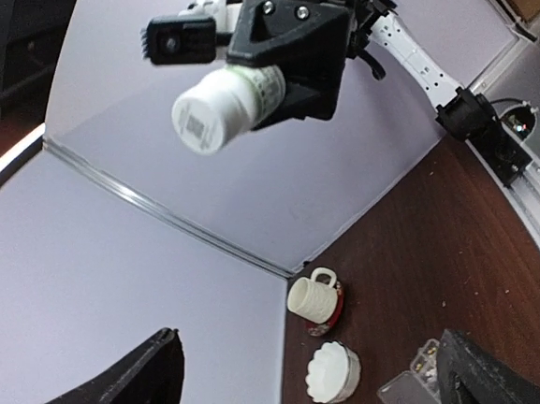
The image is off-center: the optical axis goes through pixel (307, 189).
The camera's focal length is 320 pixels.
Give the coordinates of the white bottle relative to where the fingertips meet when the gripper is closed, in inches, camera axes x right, y down, z forward.
Answer:
(-1.2, -3.2, 0.4)
